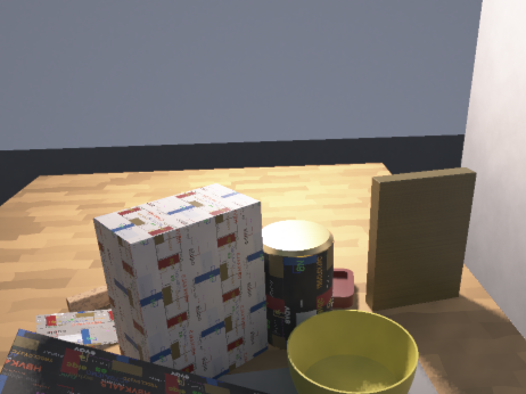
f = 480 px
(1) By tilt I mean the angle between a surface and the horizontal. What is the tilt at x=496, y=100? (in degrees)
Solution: 90
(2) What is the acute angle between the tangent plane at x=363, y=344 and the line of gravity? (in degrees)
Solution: 18
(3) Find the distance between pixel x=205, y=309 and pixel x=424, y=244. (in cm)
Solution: 24
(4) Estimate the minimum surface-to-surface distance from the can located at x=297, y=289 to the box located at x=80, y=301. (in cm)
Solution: 17
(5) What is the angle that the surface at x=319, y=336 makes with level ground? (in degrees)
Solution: 77
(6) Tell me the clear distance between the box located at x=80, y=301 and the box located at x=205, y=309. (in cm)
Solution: 12
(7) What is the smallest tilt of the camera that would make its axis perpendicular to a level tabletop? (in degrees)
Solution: 69
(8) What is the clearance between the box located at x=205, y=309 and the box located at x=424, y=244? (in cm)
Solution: 13
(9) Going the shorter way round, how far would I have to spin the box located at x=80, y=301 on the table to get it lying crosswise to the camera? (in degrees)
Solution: 34
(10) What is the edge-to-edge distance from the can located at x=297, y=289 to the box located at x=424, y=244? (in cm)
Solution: 5
